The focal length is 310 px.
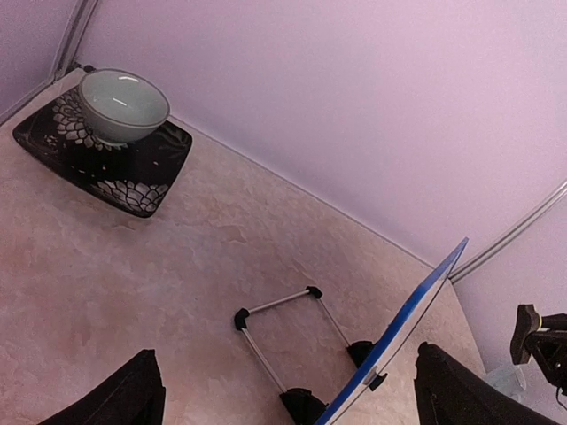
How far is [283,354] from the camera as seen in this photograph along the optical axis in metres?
0.327

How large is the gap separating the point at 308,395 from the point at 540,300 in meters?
0.823

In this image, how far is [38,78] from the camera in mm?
344

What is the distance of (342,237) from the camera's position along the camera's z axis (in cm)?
59.6

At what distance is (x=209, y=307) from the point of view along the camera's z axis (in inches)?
12.13

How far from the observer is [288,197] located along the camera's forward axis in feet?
1.840

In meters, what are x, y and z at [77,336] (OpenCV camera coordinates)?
(-0.166, 0.100, 0.200)

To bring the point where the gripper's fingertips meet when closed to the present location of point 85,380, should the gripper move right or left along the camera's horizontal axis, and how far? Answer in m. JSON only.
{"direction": "left", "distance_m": 0.154}

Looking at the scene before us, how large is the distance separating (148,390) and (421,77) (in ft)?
1.963

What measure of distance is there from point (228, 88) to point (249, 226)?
242 mm

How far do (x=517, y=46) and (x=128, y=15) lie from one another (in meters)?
0.724

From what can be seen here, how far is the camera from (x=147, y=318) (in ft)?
0.839

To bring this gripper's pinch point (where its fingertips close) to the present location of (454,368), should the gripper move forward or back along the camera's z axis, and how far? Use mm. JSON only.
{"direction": "back", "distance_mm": 22}

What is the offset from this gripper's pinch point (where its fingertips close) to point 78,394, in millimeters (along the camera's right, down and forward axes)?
(-156, 85, 77)

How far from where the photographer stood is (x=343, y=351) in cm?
38.9

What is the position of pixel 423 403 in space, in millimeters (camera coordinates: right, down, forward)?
(46, 63, 83)

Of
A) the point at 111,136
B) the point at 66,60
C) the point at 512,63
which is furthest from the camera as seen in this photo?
the point at 512,63

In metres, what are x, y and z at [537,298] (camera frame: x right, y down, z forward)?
(0.737, 0.250, 0.679)

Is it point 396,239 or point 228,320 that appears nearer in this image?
point 228,320

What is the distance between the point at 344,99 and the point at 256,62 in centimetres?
16.8

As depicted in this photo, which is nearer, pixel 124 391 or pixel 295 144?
pixel 124 391

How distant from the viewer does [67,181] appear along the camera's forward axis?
280 millimetres

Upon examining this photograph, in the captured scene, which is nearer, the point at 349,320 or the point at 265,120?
the point at 349,320

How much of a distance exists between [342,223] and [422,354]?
21.56 inches

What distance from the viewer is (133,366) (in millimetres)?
78

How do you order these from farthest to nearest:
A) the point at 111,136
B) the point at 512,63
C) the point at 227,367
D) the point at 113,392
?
the point at 512,63 → the point at 111,136 → the point at 227,367 → the point at 113,392

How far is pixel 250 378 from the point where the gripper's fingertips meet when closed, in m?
0.221
